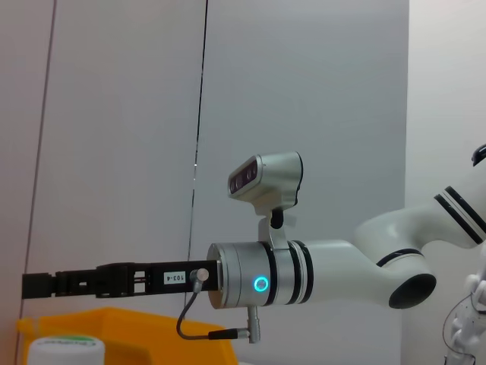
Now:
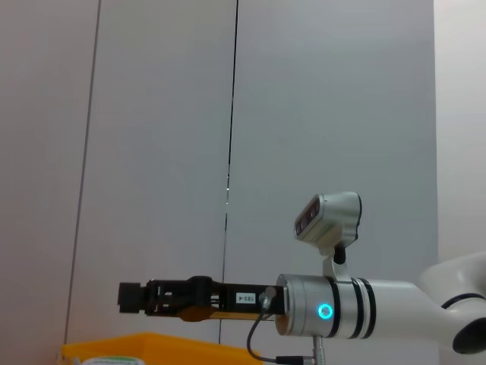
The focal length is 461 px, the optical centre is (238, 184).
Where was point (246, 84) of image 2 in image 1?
[216, 54]
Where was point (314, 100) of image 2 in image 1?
[285, 74]
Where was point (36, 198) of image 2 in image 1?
out of view
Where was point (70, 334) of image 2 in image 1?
[25, 309]
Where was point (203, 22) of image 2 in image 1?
out of view
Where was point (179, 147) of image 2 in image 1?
[145, 117]
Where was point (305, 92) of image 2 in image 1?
[277, 65]
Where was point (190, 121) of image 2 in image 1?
[157, 90]
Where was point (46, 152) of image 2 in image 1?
[0, 115]
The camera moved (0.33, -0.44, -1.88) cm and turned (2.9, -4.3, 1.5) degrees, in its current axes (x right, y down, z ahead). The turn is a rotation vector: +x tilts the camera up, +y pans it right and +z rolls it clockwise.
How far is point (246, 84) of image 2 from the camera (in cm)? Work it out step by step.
Same point in image 1: (216, 54)
Lens distortion: small
With the camera's turn undone = (216, 54) rotated by (-2.9, 4.3, -1.5) degrees = (248, 79)
Shift in y = 79 − 84 = -5 px, too small to triangulate
Depth by eye ≈ 99.2 cm
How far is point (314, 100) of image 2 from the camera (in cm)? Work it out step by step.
Same point in image 1: (285, 74)
Lens distortion: small
With the camera's turn undone = (285, 74) rotated by (-2.9, 4.3, -1.5) degrees = (317, 96)
Shift in y = 96 − 100 = -4 px, too small to triangulate
Depth by eye ≈ 93.4 cm
